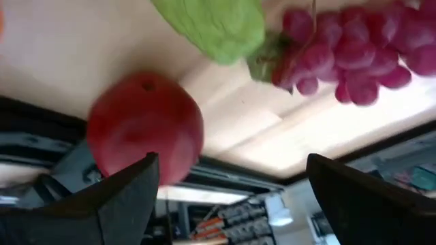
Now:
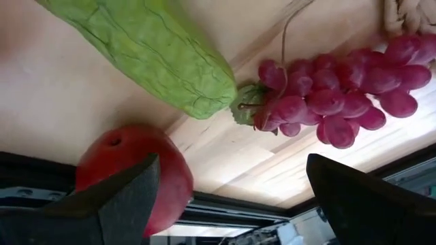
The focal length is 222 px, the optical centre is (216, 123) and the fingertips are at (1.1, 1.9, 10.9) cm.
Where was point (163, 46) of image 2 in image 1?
out of view
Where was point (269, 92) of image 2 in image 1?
[291, 45]
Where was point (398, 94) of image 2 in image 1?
[428, 51]
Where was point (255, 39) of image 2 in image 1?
out of view
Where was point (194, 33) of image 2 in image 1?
out of view
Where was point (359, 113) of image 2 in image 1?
[385, 70]
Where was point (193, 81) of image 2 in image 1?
[223, 14]
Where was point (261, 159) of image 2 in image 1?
[268, 124]
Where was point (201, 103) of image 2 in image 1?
[227, 43]
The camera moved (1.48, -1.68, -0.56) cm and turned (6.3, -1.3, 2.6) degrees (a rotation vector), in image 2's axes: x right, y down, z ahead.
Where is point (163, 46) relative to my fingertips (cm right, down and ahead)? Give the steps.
Match in image 1: out of view, so can't triangulate
Depth by eye ≈ 9.2 cm
Right of the camera = (x − centre x) × depth ÷ focal length = (163 − 216) × 9.2 ÷ 222 = -2.2 cm
Down from the camera = (y − centre y) × depth ÷ focal length = (46 − 123) × 9.2 ÷ 222 = -3.2 cm
From the fingertips = (right, down, depth) − fingertips = (-2.2, -3.2, 9.2) − (1.1, 1.9, 10.9) = (-3.3, -5.1, -1.7) cm
Between the fingers? no
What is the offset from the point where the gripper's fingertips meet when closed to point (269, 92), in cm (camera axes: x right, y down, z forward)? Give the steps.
Match in image 1: (291, 45)
Lens distortion: small
Corrected for the turn = (291, 45) rotated by (-6.3, 1.3, -2.6) degrees = (291, 68)
Shift in y = 68 − 92 = -24 px
Pixels from centre = 68 − 123 = -55 px
Depth = (focal length × move down − pixels from centre × move ahead) ÷ shift = (222 × (-1.68) − (-55) × (-0.56)) ÷ (-24) = (-372.96 − 30.8) ÷ (-24) = -403.76 ÷ (-24) = 16.8 cm
Right of the camera = (x − centre x) × depth ÷ focal length = (269 − 216) × 16.8 ÷ 222 = 4.0 cm
Down from the camera = (y − centre y) × depth ÷ focal length = (92 − 123) × 16.8 ÷ 222 = -2.3 cm
From the fingertips = (right, down, depth) − fingertips = (4.0, -2.3, 16.8) − (1.1, 1.9, 10.9) = (2.9, -4.2, 5.9) cm
Between the fingers? no
